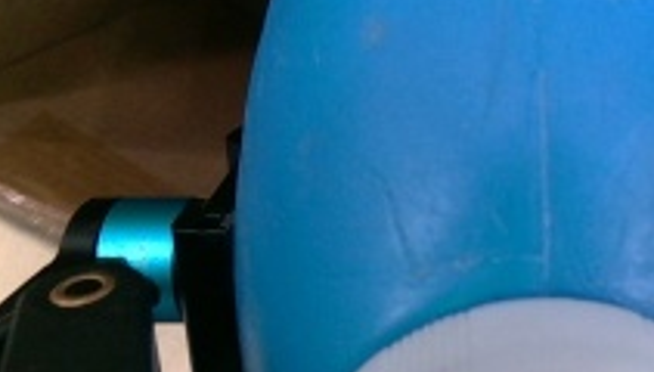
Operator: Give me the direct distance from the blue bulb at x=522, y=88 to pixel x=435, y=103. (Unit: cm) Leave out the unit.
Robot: 0.9
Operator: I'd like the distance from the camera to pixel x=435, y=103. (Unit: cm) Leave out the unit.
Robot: 6.7
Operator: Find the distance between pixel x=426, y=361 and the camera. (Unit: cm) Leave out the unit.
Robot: 6.1
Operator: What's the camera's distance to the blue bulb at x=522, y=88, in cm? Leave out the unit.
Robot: 6.5
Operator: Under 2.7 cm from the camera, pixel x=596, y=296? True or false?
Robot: False
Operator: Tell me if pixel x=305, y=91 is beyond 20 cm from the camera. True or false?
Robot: False
